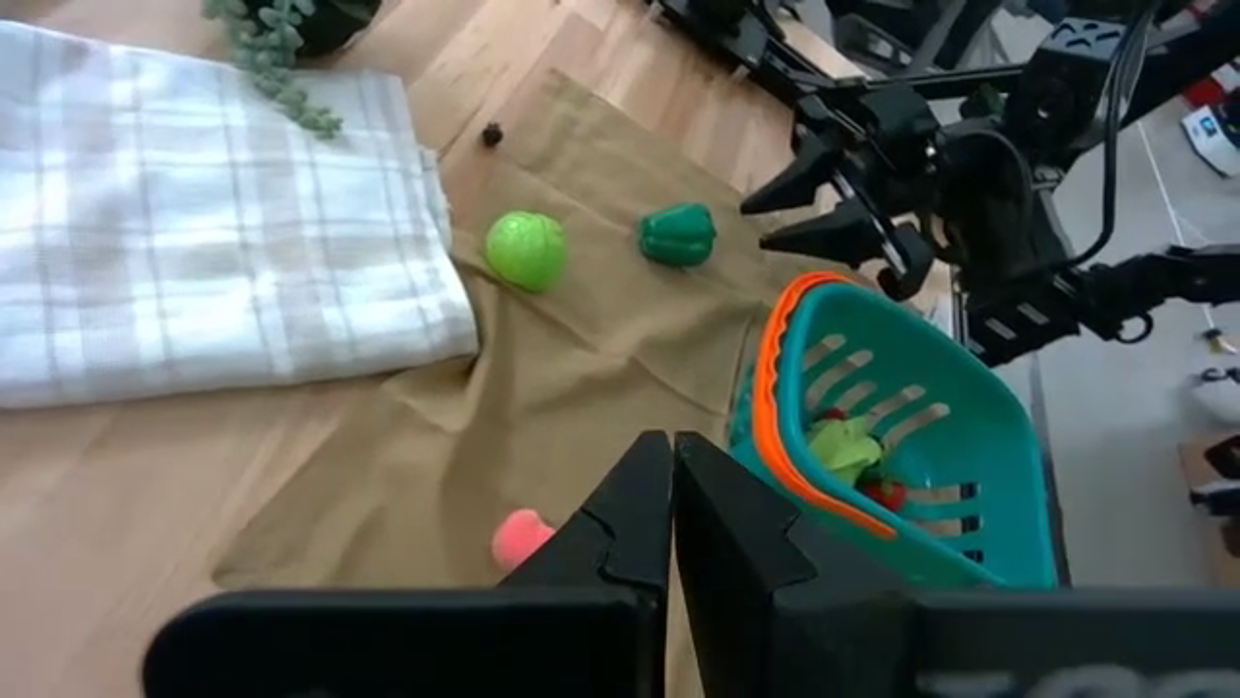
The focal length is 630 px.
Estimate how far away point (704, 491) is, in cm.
8.1
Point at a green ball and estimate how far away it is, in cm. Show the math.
Location: (527, 245)
Edge pixels: (491, 231), (564, 267)
Span in the image = √((564 - 491)² + (267 - 231)²) = 81 px
Actual span ≈ 4.9 cm
Distance = focal length × actual span / span in the image = 630 × 4.9 / 81 = 38.1 cm
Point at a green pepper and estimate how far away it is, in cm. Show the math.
Location: (679, 229)
Edge pixels: (641, 242), (713, 230)
Span in the image = √((713 - 641)² + (242 - 230)²) = 73 px
Actual span ≈ 5.4 cm
Distance = focal length × actual span / span in the image = 630 × 5.4 / 73 = 46.6 cm
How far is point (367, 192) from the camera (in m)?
0.36
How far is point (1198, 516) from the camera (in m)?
2.65
